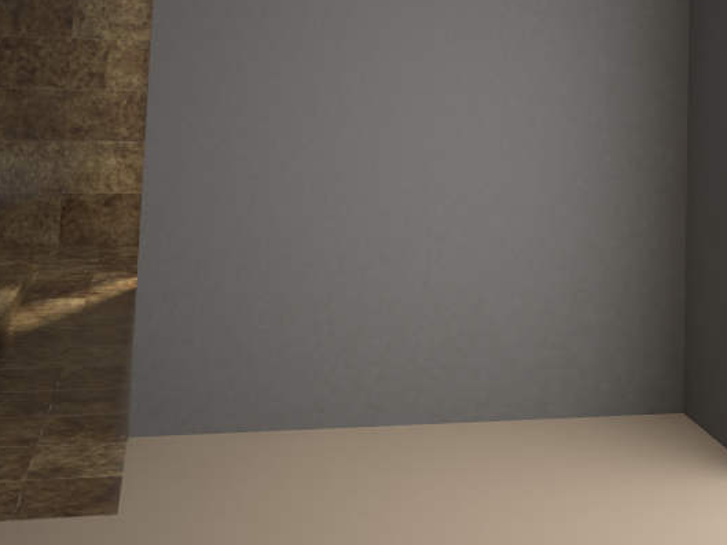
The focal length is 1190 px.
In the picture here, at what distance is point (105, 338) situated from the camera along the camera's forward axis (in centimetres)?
650

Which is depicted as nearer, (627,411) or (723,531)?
(723,531)

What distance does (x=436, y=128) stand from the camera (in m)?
5.07

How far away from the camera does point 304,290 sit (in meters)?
5.14

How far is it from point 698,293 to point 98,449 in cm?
249

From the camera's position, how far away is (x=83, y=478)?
475 cm

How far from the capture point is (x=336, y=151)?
16.5 feet

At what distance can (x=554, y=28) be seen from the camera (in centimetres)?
506

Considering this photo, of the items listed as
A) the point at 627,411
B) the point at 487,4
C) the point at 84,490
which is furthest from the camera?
the point at 627,411

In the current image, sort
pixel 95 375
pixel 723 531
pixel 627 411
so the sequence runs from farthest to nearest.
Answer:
pixel 95 375
pixel 627 411
pixel 723 531

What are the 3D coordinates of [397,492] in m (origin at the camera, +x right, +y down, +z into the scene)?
(0.13, 0.74, 4.65)

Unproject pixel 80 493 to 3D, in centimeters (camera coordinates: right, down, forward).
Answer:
(-97, 71, 462)

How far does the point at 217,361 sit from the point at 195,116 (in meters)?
0.98

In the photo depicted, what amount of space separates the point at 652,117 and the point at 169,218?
2.09 m

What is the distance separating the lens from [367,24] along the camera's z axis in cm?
494

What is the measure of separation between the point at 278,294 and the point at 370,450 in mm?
696

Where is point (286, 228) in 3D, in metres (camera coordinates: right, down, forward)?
(-0.31, -0.18, 5.07)

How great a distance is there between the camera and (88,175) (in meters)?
8.67

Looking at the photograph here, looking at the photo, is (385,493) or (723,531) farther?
(385,493)

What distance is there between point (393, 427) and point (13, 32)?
15.1 feet

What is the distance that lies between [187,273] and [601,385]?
1824 mm

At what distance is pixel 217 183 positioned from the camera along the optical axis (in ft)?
16.4

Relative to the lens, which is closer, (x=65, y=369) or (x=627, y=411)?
(x=627, y=411)
